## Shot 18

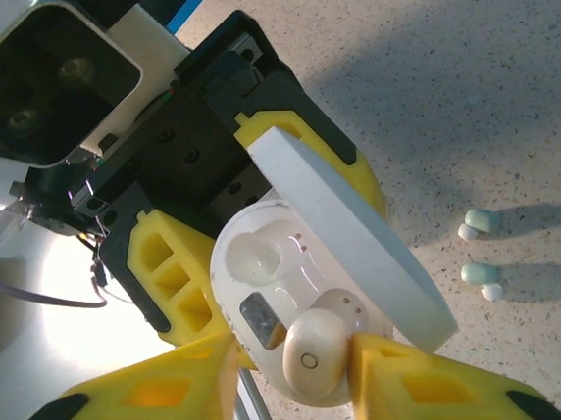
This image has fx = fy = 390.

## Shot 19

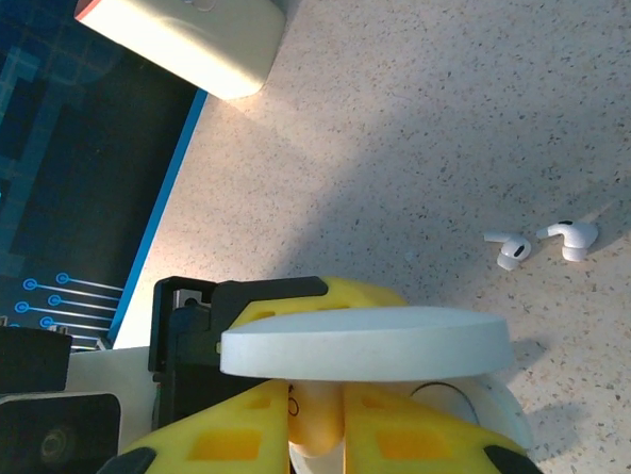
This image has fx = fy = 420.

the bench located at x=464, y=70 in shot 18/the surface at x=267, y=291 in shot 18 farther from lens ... bench located at x=464, y=70 in shot 18
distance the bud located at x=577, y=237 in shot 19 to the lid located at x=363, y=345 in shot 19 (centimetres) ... 21.8
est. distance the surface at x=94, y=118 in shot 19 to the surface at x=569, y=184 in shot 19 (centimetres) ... 63.1
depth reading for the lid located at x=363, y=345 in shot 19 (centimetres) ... 6.5
